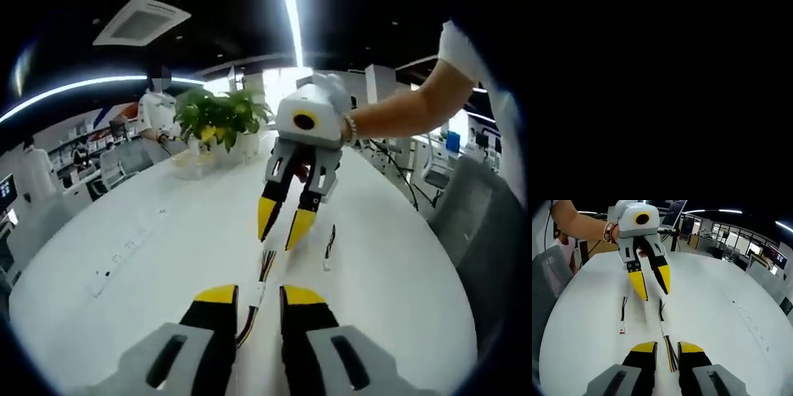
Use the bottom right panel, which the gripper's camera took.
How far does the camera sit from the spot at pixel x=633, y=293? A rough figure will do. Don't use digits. Twenty-six centimetres
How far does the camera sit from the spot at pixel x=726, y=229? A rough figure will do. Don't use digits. Four hundred thirteen centimetres
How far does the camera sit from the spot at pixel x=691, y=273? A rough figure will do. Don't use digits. Forty centimetres
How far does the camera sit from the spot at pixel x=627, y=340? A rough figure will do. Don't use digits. Sixteen centimetres
